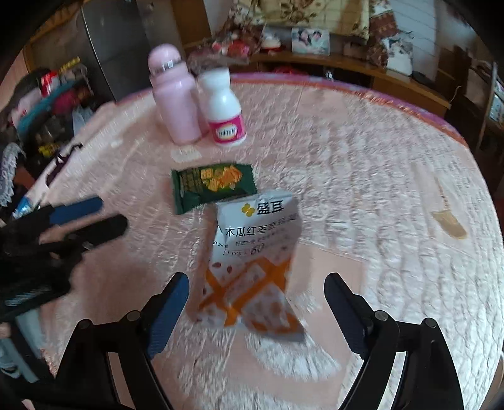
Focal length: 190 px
Is the breadth of the green snack wrapper smaller than 3 inches? True or false?
Answer:
true
How much distance lies between the pink quilted table cover at (362, 196) and the green snack wrapper at (211, 186), point to point, in inches?
Answer:
The distance is about 6.3 inches.
